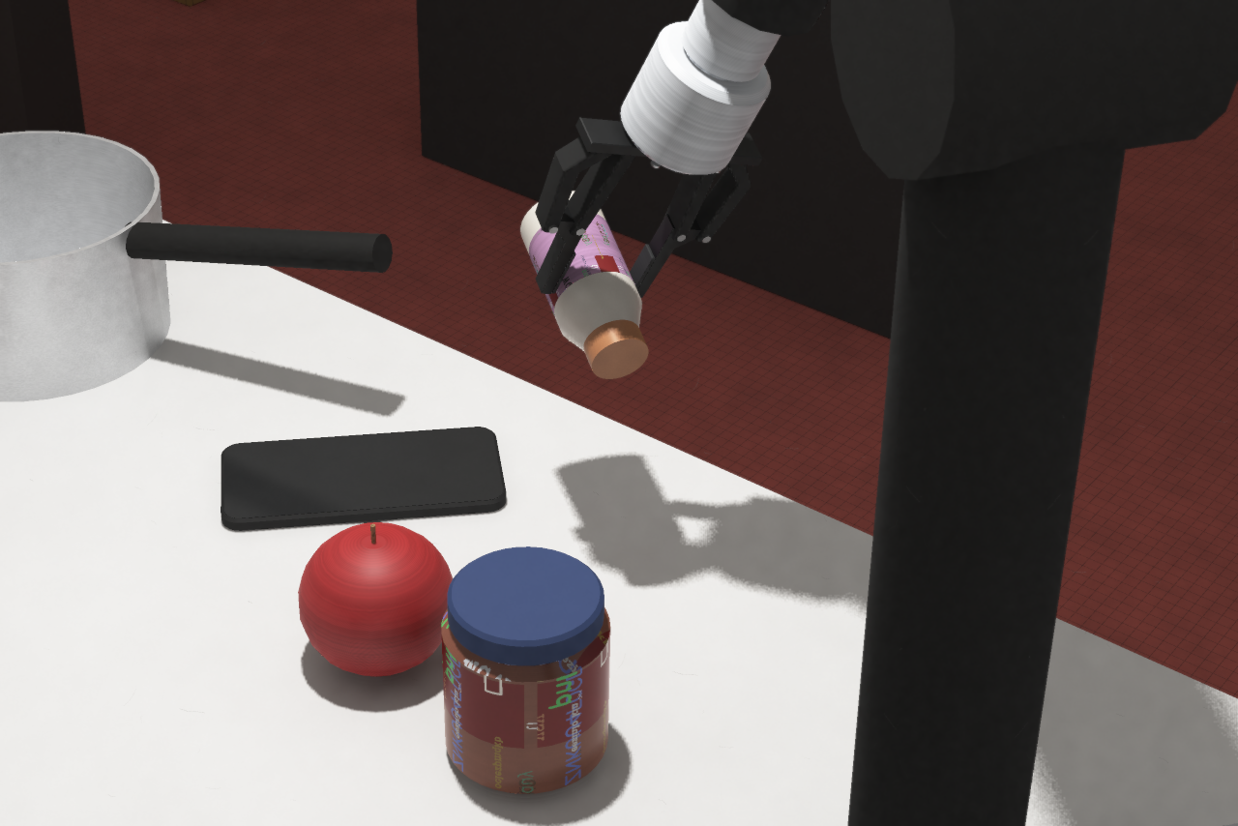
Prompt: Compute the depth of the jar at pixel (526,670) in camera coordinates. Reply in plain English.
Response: It's roughly 0.96 metres from the lens.

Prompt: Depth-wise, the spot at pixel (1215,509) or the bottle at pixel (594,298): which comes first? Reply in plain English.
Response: Closer: the bottle at pixel (594,298)

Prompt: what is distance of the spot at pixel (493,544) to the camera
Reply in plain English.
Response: Somewhere near 1.16 metres.

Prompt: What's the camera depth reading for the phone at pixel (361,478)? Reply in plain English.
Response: The phone at pixel (361,478) sits about 1.19 metres away.

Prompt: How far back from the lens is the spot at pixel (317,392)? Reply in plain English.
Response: I'd say 1.28 metres.

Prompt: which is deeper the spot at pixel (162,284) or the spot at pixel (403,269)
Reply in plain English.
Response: The spot at pixel (403,269) is deeper.

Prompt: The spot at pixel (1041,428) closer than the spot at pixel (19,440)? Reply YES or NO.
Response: YES

